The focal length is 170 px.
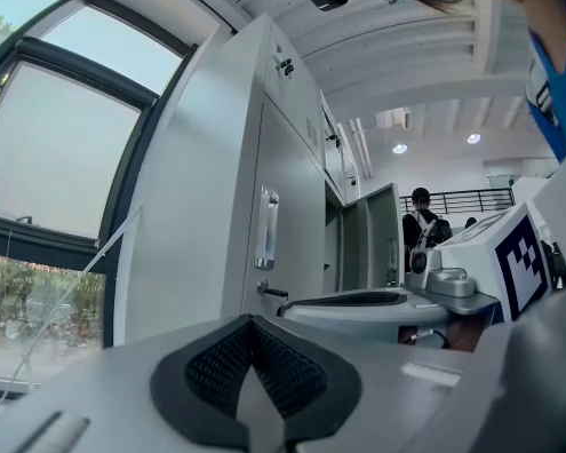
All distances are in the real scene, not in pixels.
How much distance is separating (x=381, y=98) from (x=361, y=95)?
193 millimetres

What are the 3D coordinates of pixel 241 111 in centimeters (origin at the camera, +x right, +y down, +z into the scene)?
(-5.4, -16.8, 22.0)

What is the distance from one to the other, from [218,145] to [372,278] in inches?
21.03

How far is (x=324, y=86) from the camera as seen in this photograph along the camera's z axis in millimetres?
1583

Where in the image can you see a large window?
[36,173]

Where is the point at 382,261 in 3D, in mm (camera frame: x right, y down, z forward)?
(294, 99, 482)

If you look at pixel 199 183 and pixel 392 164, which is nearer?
pixel 199 183

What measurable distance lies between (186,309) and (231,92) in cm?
36.1

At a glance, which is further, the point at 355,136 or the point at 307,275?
the point at 355,136

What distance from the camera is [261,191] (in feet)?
0.736

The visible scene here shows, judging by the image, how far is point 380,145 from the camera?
5194 millimetres

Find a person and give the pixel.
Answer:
(422, 216)

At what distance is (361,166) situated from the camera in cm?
645.2

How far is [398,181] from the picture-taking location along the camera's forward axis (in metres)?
5.065

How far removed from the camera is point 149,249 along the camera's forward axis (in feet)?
0.971

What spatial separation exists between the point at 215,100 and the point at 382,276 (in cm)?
60.4

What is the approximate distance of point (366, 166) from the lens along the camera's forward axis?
20.909 feet

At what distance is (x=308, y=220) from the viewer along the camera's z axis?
35.4 centimetres

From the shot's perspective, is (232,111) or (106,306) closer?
(232,111)
